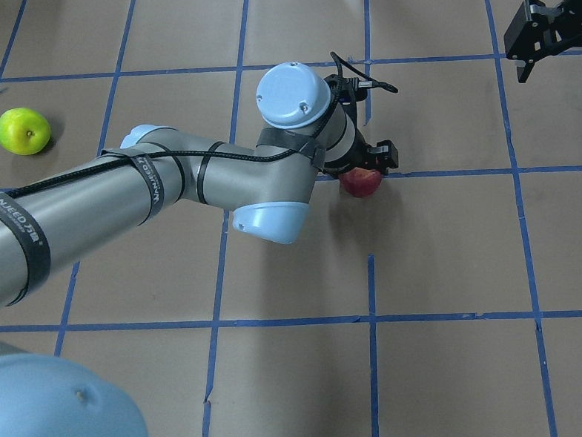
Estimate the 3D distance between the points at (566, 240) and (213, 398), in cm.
58.7
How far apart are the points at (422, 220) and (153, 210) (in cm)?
44.8
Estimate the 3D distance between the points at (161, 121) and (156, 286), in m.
0.308
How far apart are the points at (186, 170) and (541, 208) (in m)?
0.562
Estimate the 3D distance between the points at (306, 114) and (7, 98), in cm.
76.3
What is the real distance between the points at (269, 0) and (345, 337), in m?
0.687
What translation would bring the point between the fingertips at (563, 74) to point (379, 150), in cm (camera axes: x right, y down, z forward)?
-19.1, 7.0, 18.5
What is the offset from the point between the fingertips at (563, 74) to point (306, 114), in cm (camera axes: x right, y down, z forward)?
-27.7, 4.5, -0.9
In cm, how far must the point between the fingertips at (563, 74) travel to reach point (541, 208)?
33.1
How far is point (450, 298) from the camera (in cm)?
79.3
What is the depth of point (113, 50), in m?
1.033
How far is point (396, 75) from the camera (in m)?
0.962
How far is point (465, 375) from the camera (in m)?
0.744
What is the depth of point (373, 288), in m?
0.800
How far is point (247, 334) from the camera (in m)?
0.783
